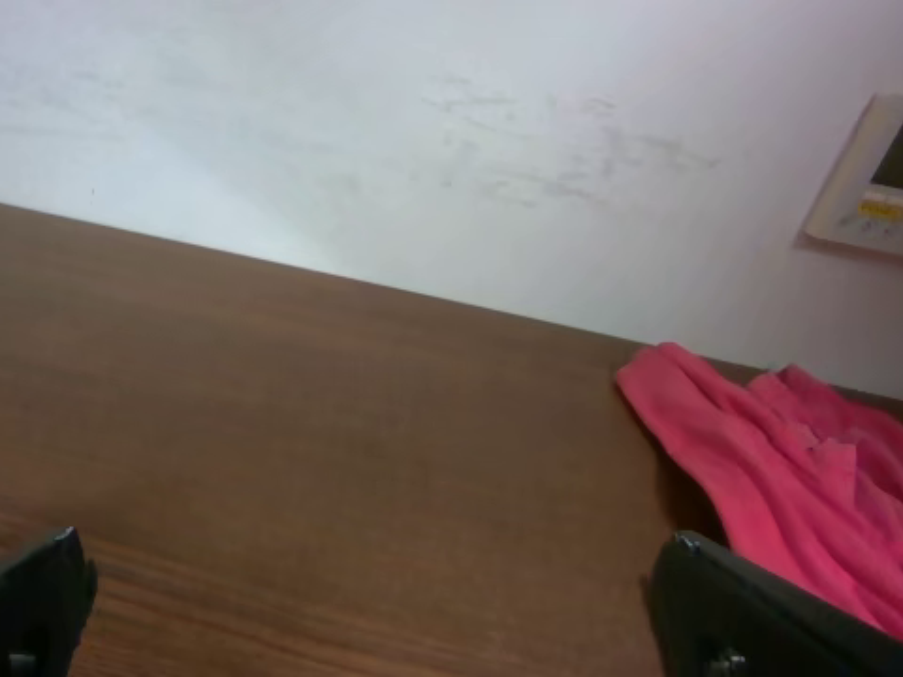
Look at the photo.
Question: From the jaws, how far left or right is the salmon-pink cloth garment at column 847, row 506?
[A] left: 291 mm
[B] right: 291 mm
Answer: [B]

Question: How far forward along the gripper's pointing direction does the salmon-pink cloth garment at column 847, row 506 sit relative to the gripper's fingertips?
[A] 75 mm
[B] 388 mm
[C] 130 mm
[D] 225 mm
Answer: [D]

